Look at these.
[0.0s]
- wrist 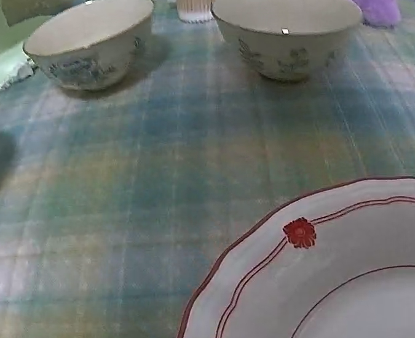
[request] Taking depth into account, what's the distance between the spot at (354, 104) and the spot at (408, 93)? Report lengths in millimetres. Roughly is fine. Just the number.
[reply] 64
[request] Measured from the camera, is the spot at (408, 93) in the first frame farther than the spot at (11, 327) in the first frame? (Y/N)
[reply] Y
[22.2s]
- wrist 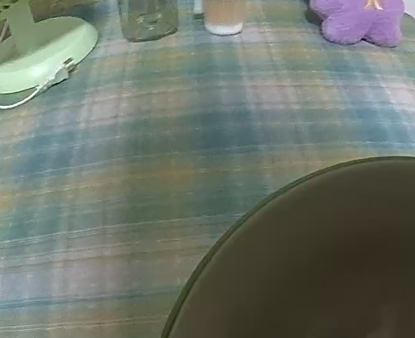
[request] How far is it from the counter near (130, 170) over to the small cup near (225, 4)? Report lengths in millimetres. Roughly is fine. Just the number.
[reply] 259
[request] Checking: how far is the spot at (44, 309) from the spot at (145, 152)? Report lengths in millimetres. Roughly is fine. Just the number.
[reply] 165
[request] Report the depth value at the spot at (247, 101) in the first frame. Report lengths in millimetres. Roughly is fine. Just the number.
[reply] 319
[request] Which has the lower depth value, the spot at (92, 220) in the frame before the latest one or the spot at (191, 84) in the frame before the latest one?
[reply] spot at (92, 220) in the frame before the latest one
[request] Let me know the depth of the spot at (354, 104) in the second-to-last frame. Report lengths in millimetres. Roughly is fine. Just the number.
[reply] 308
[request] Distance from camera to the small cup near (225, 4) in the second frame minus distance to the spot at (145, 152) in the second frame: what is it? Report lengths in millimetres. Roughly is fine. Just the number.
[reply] 105
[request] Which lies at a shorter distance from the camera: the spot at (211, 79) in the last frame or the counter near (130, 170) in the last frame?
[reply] counter near (130, 170) in the last frame
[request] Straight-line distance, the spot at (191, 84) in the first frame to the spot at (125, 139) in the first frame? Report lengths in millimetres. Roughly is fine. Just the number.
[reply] 87
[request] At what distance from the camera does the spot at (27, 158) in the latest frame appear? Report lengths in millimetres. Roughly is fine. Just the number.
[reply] 359
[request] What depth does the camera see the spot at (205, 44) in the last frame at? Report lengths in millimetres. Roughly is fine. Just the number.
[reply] 475
